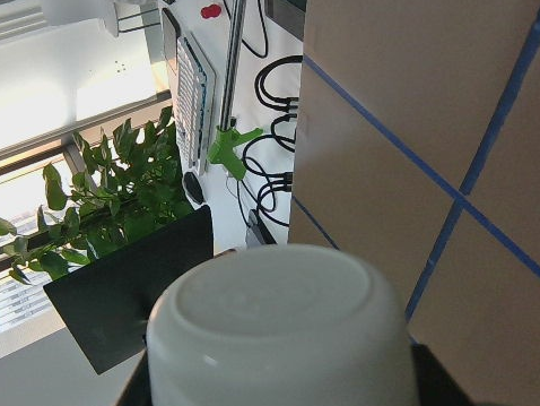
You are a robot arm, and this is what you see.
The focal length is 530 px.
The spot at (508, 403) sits 0.523m from the camera.
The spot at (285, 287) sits 0.117m from the camera.
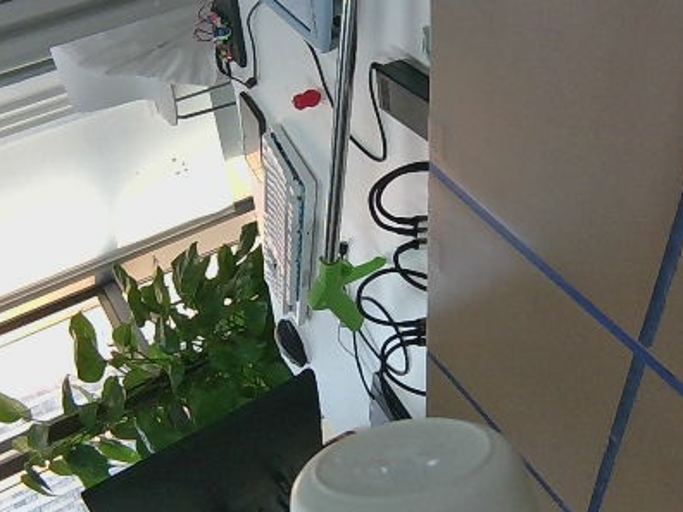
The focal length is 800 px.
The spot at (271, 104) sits 1.183m from the camera.
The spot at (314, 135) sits 1.080m from the camera.
